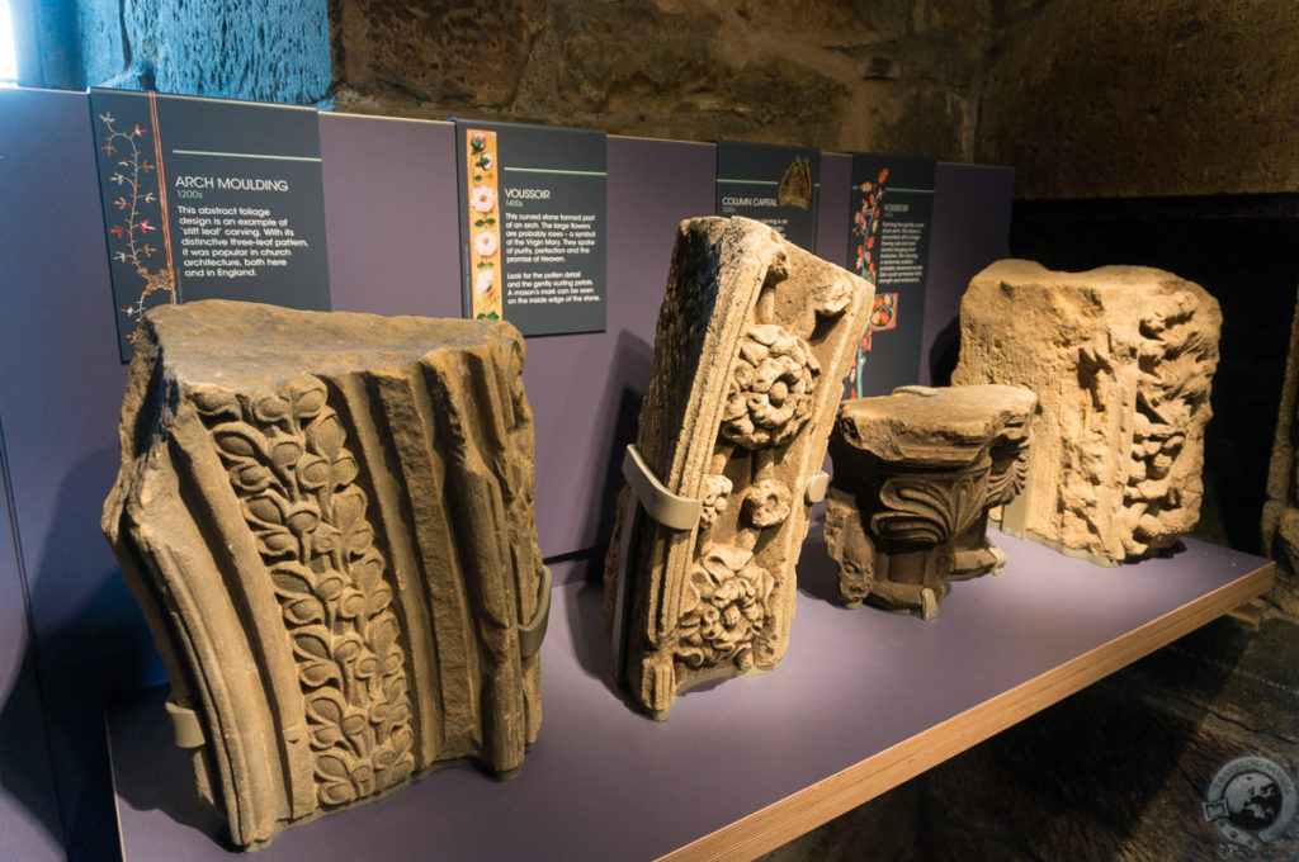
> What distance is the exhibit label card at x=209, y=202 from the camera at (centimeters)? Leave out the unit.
89
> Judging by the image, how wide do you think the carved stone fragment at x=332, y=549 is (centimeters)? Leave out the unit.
29
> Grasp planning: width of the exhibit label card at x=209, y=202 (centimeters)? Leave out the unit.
22
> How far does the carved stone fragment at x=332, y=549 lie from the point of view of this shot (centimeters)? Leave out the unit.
77
